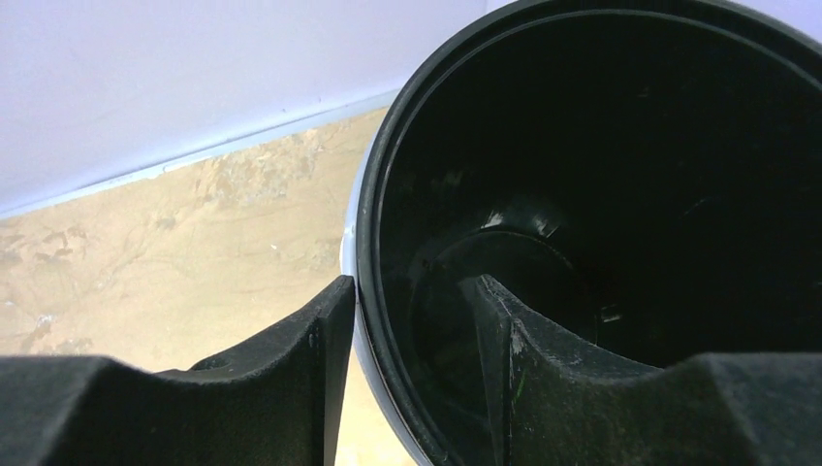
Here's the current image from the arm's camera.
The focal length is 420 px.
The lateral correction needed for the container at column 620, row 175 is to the right.
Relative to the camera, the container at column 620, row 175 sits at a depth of 9 in.
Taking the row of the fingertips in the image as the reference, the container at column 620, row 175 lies above it.
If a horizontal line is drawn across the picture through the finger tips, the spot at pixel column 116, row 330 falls below it.
